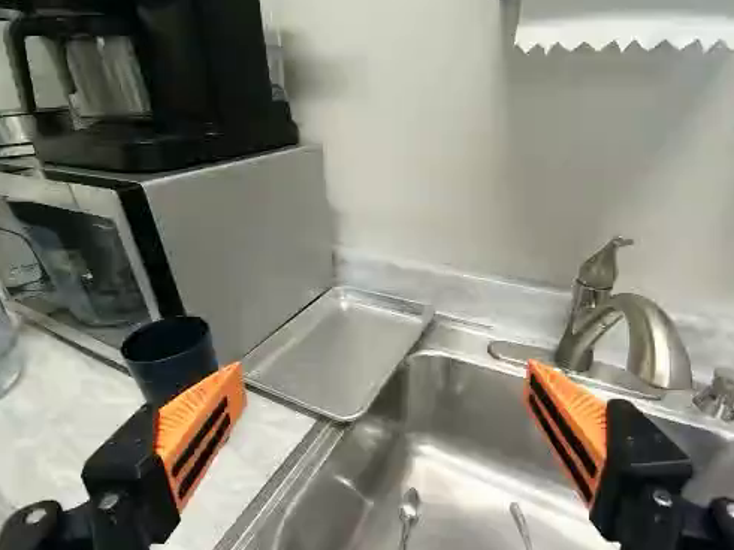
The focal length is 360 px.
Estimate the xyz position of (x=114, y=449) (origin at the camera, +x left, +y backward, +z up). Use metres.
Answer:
(0.079, -0.110, -0.054)

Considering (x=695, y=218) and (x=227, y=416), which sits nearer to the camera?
(x=227, y=416)

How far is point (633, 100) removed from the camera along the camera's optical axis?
1.557 ft

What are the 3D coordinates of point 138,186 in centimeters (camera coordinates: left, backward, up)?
(24.5, -39.2, 9.5)

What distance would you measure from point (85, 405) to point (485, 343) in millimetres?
646

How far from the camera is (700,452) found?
1.472 ft

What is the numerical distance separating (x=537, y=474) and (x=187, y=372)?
57.1cm

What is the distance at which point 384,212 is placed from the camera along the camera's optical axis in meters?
0.72

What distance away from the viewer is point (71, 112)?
537mm

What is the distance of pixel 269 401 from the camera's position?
527 millimetres

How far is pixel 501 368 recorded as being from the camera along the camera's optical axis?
57.2 centimetres

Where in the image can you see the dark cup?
(169, 356)

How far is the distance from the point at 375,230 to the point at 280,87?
0.31 m

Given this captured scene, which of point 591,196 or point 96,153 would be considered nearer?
point 96,153

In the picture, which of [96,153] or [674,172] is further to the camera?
[674,172]

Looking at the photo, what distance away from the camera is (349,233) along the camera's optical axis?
78.9 centimetres

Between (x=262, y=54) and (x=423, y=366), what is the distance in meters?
0.55

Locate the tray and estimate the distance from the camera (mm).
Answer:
[341, 350], 625 mm

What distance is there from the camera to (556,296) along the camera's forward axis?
60.4cm
